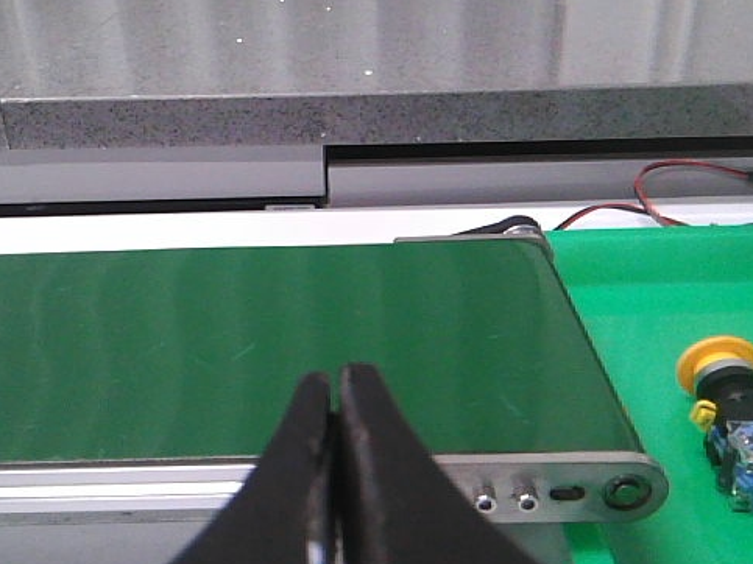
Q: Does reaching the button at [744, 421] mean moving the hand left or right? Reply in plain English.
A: Pretty sure it's right.
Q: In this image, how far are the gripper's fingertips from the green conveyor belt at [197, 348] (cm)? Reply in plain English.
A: Around 21.2 cm, I'd say.
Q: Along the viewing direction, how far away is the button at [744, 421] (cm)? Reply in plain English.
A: Somewhere near 32.1 cm.
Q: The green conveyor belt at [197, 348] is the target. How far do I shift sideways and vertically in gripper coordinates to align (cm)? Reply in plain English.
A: Go 6.0 cm to the left and 9.2 cm down.
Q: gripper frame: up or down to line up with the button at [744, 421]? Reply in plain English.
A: In the end effector's frame, the vertical direction toward the button at [744, 421] is down.
